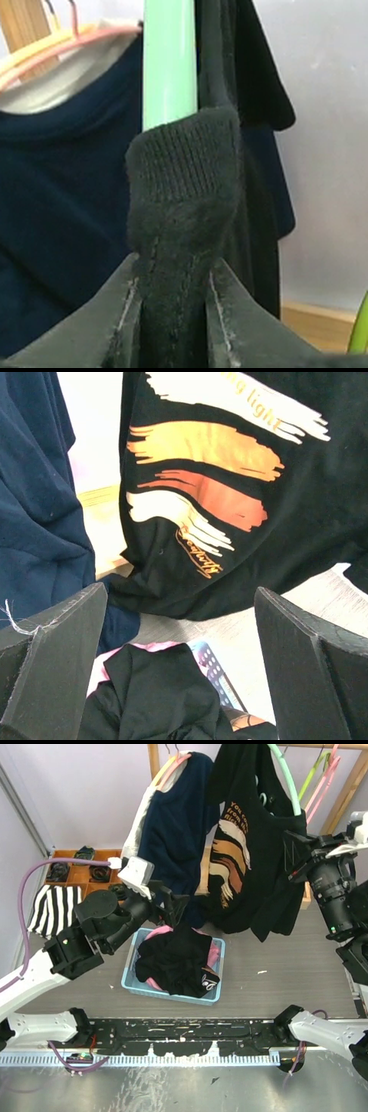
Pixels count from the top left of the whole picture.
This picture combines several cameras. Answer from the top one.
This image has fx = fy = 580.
The spot at (169, 18) or the spot at (327, 112): which one is farther away from the camera?
=> the spot at (327, 112)
distance from the spot at (105, 244) to the spot at (215, 125), in mm?
=> 439 millimeters
depth from camera for the spot at (105, 244)
I need it in mm.
=> 548 millimeters
Compute the depth of the spot at (215, 125) in camera coordinates. I need it in mm.
=> 122 millimeters
Between the spot at (130, 210) and the spot at (20, 220), what's the distance, in mm?
=> 399 millimeters
How far do you reckon the spot at (44, 275) is from the spot at (169, 18), in mm?
=> 423 millimeters
